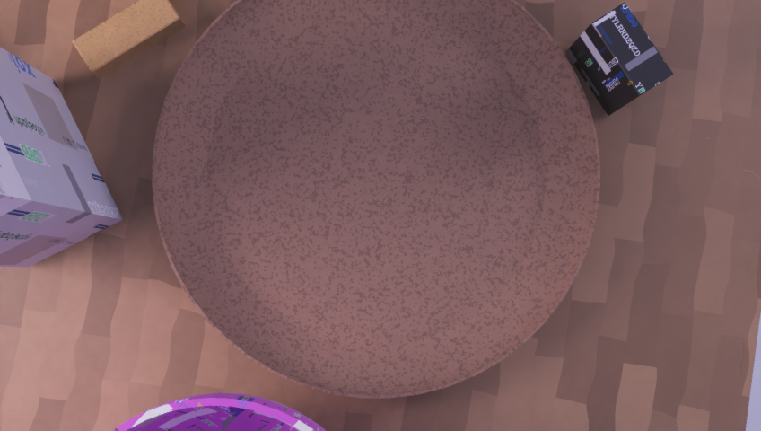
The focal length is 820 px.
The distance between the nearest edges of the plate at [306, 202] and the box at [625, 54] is 9 mm.
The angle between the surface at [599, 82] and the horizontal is 90°.
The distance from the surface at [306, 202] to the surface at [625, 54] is 213 mm.
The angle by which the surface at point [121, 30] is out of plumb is 90°.
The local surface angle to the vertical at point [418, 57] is 90°.
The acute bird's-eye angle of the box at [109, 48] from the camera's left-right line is 33°.
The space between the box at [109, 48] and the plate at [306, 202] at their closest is 21 mm.
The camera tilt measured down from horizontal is 86°.
